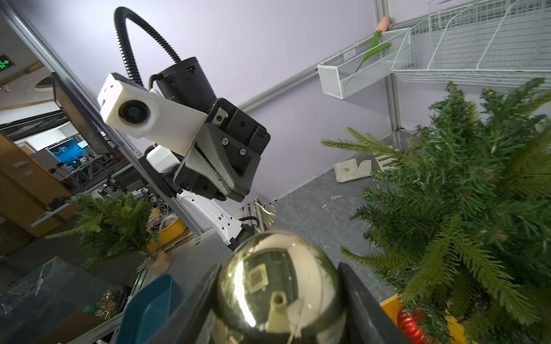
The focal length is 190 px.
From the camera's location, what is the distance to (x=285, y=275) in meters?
0.070

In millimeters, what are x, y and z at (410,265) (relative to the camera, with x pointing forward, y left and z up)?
(259, -179, -124)

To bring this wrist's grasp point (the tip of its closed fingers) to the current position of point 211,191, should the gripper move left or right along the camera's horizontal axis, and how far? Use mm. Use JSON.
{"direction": "left", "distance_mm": 62}

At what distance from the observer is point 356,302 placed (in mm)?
66

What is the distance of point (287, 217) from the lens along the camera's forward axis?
28.82 inches

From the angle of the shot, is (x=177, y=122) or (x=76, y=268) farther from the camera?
(x=76, y=268)

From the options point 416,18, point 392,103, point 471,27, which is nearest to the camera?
point 471,27

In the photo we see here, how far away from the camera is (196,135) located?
0.182 meters

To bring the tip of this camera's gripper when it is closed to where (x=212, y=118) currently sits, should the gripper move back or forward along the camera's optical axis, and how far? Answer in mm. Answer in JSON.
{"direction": "forward", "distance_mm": 89}

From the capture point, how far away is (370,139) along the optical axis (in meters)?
0.252

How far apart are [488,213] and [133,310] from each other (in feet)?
3.077

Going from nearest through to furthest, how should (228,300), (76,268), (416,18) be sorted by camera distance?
(228,300)
(416,18)
(76,268)

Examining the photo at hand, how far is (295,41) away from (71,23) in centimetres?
65.4

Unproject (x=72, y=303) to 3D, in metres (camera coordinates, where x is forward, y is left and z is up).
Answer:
(0.826, 0.877, -0.546)

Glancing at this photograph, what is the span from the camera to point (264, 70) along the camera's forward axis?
2.290 ft

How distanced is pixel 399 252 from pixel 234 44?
0.698m

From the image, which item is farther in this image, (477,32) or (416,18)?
(416,18)

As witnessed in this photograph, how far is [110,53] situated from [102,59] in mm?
29

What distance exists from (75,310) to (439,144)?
1358mm

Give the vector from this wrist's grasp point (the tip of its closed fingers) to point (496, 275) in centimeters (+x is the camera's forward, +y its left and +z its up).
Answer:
(6.2, -17.8, -3.2)

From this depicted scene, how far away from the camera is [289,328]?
0.061 meters

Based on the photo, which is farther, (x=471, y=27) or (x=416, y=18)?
(x=416, y=18)

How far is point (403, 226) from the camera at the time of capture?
0.253m

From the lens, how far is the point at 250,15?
2.060 feet

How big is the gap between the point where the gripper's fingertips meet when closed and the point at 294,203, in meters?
0.692

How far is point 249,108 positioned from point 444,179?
24.28 inches

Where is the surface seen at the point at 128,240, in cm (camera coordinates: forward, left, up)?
(70.3, 54.1, -24.9)
